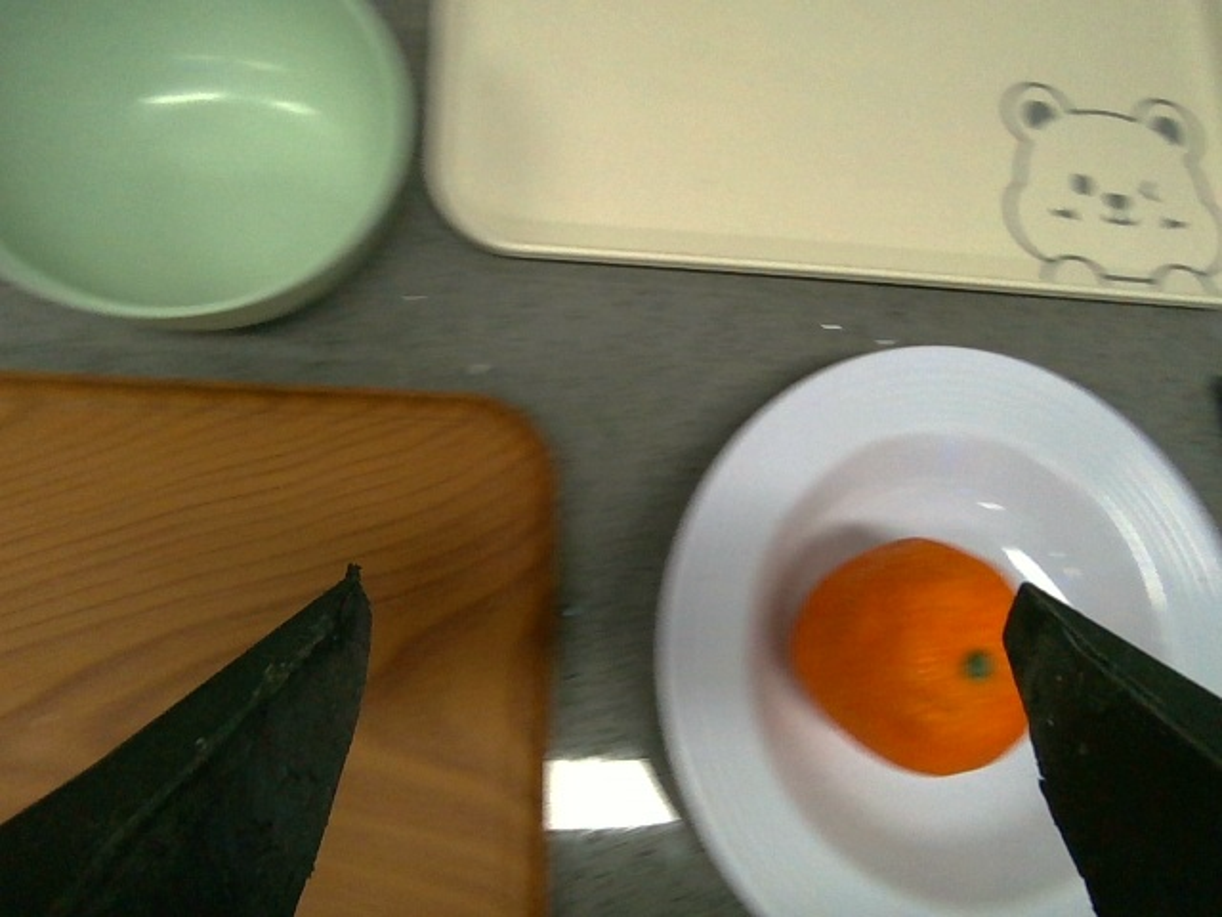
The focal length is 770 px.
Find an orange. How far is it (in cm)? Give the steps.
Position in the image: (898, 650)
Edge pixels: (894, 542), (915, 770)
Size in pixels = √((915 - 894)² + (770 - 542)²) = 229 px
True size ≈ 6.8 cm
Distance = focal length · true size / size in pixels = 770 · 6.8 / 229 = 22.9 cm
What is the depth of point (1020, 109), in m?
0.350
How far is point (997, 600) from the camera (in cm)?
21.8
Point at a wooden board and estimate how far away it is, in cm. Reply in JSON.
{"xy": [180, 516], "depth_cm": 24.3}
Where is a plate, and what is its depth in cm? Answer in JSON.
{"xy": [974, 449], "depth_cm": 28.1}
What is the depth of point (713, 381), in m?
0.294
